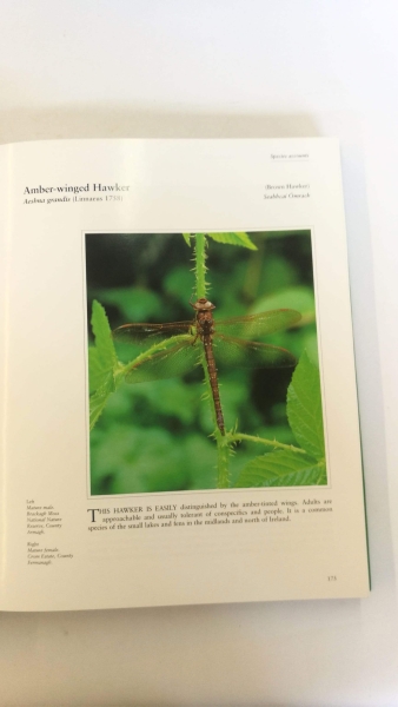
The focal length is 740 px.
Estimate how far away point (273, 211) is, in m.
0.456
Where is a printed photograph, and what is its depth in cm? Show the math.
Position in the image: (203, 362)
Endpoints: (193, 235), (214, 489)
Apparent size = √((214 - 193)² + (489 - 235)²) = 255 px
Physical size ≈ 15.5 cm
Depth = focal length · physical size / apparent size = 740 · 15.5 / 255 = 45.0 cm
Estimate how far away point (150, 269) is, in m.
0.451
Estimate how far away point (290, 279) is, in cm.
45.4
